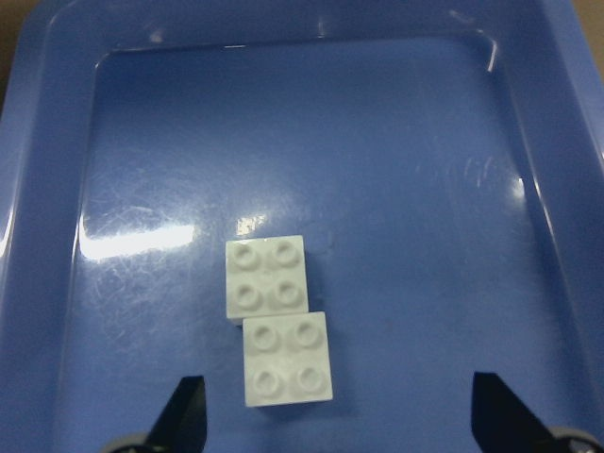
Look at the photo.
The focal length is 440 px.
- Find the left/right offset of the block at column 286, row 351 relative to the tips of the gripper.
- Left by 19 mm
